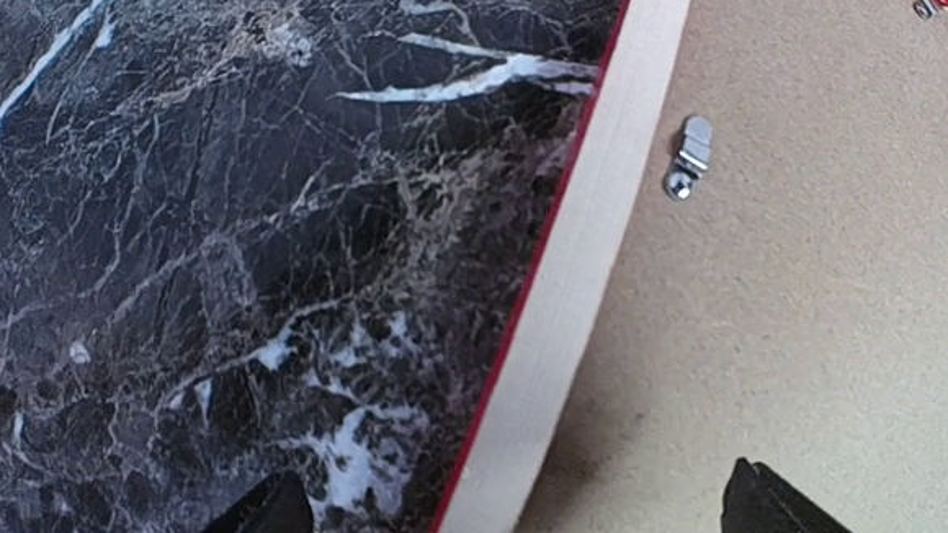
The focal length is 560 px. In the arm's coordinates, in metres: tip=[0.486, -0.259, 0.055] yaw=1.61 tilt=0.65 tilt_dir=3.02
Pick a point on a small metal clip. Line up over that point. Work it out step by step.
Small metal clip: pixel (688, 165)
Going straight down, the gripper lands at: (508, 481)
Error right in the image ~ 0.047 m
Error up in the image ~ 0.071 m
Image right, in the arm's axes = (cos(yaw), sin(yaw)) = (cos(1.61), sin(1.61)) = (-0.039, 0.999)
Image up, in the arm's axes = (-sin(yaw), cos(yaw)) = (-0.999, -0.039)
Move = error right * image right + error up * image up = 0.047 * (-0.039, 0.999) + 0.071 * (-0.999, -0.039) = (-0.073, 0.044) m
Target = tip + move = (0.486, -0.259) + (-0.073, 0.044) = (0.413, -0.215) m
Distance to move = sqrt((-0.073)**2 + 0.044**2) = 0.085 m
Lined up before the move (within 0.02 m)? 0.085 >= 0.02, so no
